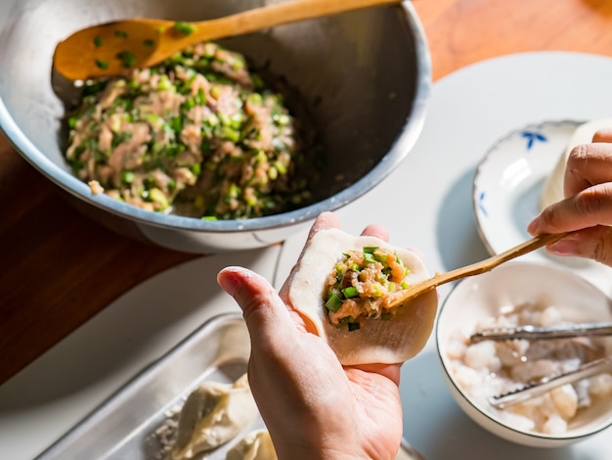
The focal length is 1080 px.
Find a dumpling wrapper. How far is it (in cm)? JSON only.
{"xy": [371, 331], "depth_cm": 63.7}
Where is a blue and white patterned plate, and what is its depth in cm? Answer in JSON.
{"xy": [516, 181], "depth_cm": 82.1}
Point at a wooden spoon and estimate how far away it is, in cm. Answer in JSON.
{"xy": [471, 269], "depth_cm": 61.8}
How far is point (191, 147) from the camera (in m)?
0.74
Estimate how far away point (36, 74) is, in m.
0.75
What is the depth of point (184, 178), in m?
0.74
